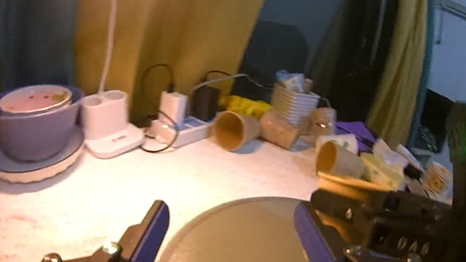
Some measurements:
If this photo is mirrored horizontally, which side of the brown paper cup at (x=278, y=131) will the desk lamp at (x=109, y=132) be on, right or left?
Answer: Right.
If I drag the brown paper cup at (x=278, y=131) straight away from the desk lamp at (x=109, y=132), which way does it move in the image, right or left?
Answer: Right.
